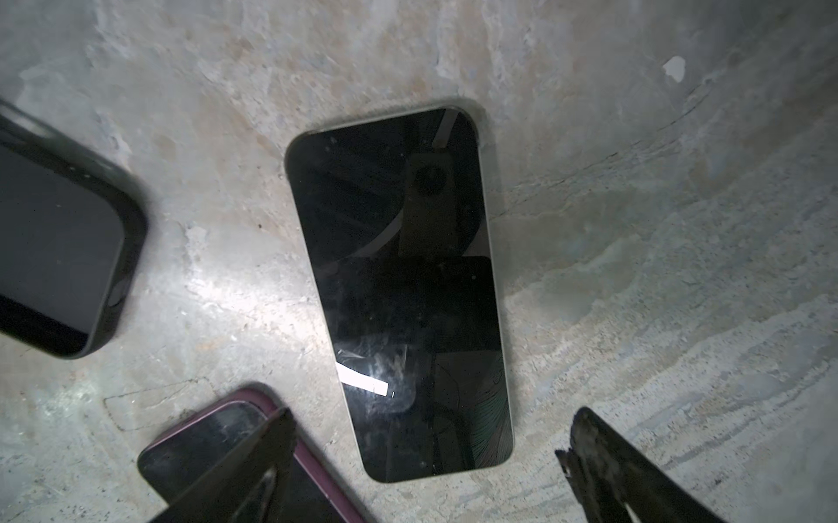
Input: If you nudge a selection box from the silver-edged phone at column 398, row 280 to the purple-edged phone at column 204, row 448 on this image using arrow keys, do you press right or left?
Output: Left.
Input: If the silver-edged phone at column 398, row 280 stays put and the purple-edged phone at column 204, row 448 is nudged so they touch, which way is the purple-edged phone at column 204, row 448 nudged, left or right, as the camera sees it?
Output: Right.
